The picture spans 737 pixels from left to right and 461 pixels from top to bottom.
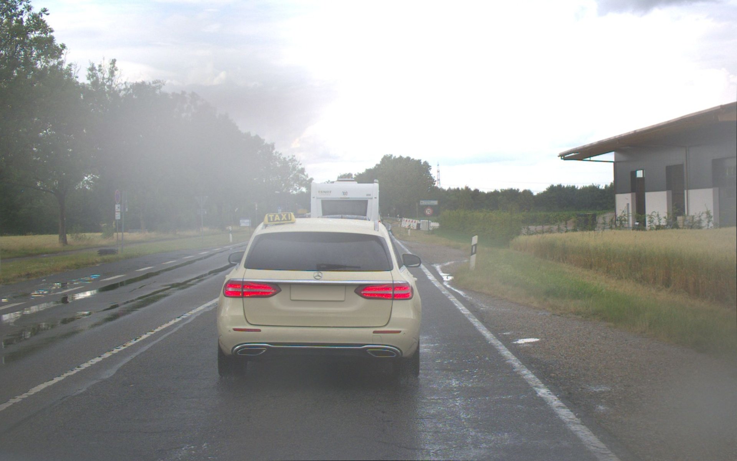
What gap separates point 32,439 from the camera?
876cm

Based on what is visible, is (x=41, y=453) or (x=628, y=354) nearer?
(x=41, y=453)

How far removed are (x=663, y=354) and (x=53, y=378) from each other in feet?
23.3

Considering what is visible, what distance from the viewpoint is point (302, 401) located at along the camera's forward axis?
1073cm

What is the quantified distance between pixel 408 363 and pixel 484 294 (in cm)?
1399

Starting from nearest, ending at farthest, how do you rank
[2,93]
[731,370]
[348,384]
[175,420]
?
[175,420], [348,384], [731,370], [2,93]

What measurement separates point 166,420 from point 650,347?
8.12 meters

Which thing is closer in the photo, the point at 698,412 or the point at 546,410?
the point at 546,410

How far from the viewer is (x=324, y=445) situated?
872cm

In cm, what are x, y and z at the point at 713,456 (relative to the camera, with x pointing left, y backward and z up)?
(-231, -878, -153)

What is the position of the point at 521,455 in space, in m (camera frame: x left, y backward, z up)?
(-0.97, -8.25, -1.43)

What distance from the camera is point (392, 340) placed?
36.0 ft

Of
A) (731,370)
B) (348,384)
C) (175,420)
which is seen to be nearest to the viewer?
(175,420)

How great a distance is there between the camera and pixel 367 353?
428 inches

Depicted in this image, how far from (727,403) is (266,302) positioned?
421 centimetres

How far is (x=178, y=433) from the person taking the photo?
9069 mm

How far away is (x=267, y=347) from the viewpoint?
35.5 feet

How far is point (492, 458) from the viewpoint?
821 centimetres

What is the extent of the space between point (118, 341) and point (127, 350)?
3.34 ft

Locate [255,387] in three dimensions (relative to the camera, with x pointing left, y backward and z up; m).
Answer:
(0.93, -11.05, -1.34)

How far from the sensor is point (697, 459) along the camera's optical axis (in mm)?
8560

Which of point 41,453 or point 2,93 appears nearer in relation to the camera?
point 41,453

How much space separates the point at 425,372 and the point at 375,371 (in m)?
0.57
